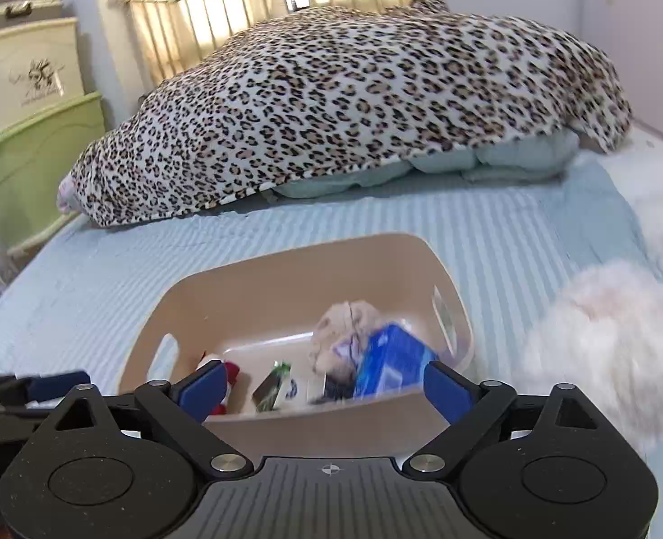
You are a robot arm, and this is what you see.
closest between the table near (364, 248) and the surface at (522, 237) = No table in this image
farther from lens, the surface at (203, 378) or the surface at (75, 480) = The surface at (203, 378)
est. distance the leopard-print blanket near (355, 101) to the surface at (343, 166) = 0.13 meters
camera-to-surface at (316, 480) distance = 0.05 meters
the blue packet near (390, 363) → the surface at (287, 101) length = 0.52 meters
